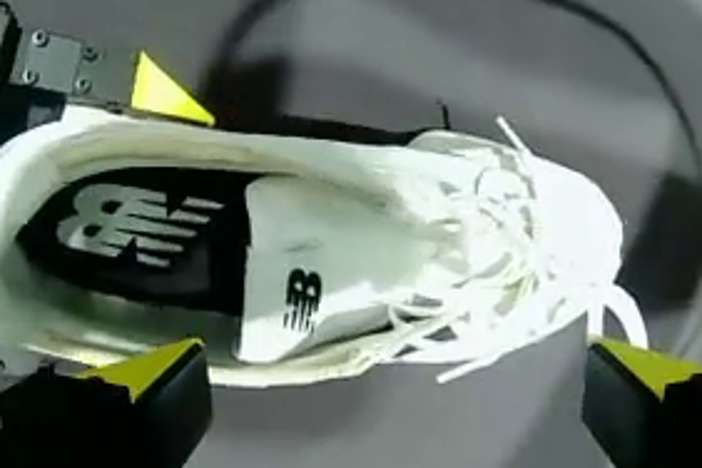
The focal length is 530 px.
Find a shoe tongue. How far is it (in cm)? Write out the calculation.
Pixel: (332, 260)
Edges: (332, 342), (341, 193)
Apparent size = √((341 - 332)² + (342 - 193)²) = 149 px
Real size ≈ 4.4 cm
Depth = focal length × real size / apparent size = 530 × 4.4 / 149 = 15.7 cm
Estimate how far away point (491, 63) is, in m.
0.28
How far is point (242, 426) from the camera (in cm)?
23.1
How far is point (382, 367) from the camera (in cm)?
25.9
